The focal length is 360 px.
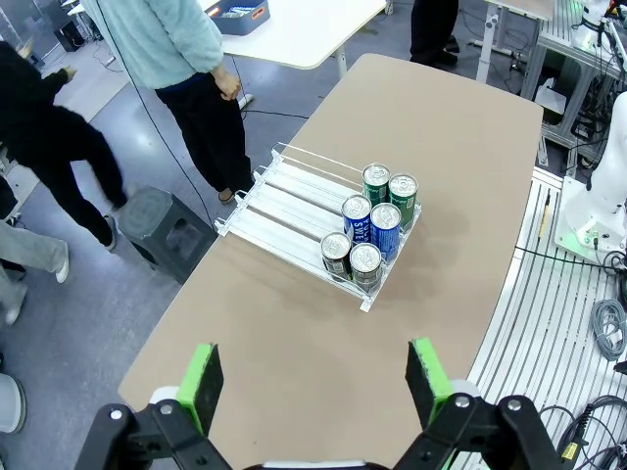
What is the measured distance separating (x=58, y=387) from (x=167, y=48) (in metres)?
1.876

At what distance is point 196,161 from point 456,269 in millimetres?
1361

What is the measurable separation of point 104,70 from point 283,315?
3.954m

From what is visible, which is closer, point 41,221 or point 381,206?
point 381,206

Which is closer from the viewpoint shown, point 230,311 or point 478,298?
point 478,298

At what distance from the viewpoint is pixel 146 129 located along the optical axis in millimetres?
2438

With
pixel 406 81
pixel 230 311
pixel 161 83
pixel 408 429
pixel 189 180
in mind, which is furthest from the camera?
pixel 189 180

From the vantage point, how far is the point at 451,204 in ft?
2.396

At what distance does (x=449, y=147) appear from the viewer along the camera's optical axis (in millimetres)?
803

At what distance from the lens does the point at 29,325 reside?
174.1cm

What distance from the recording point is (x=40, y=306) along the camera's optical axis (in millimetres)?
1799

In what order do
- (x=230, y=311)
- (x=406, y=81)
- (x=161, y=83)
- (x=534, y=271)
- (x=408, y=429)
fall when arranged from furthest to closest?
(x=161, y=83)
(x=406, y=81)
(x=534, y=271)
(x=230, y=311)
(x=408, y=429)

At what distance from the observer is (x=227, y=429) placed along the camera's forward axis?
58.0cm

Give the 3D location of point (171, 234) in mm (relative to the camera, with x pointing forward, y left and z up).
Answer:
(1865, 797, 17)

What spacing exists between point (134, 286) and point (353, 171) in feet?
4.994

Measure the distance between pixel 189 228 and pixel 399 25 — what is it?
2.457 meters

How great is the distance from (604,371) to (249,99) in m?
2.443

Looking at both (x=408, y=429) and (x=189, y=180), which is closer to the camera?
(x=408, y=429)

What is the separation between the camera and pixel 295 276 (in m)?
0.706

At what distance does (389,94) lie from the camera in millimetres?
920

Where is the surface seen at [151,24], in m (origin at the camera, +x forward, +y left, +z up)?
(0.822, 0.478, 0.623)

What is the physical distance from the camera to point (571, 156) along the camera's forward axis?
1.645 meters

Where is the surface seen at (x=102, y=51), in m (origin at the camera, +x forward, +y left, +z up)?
(3.490, 2.719, 2.388)
